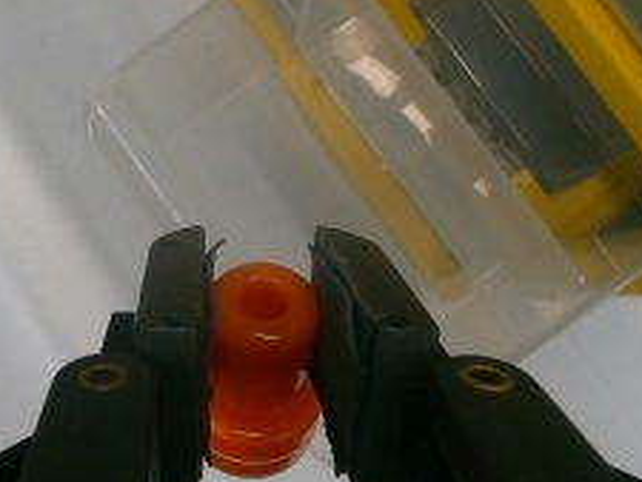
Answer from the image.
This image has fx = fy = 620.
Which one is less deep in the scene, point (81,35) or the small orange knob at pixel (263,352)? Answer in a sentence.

Point (81,35) and the small orange knob at pixel (263,352) differ in depth, and the closer of them is the small orange knob at pixel (263,352).

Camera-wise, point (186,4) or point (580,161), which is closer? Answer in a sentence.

Point (186,4) and point (580,161) differ in depth, and the closer of them is point (580,161).

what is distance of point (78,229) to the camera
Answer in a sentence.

Point (78,229) has a depth from the camera of 33.8 centimetres.

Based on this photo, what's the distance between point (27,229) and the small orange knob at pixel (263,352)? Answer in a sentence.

The vector from point (27,229) to the small orange knob at pixel (263,352) has a length of 29.0 centimetres.

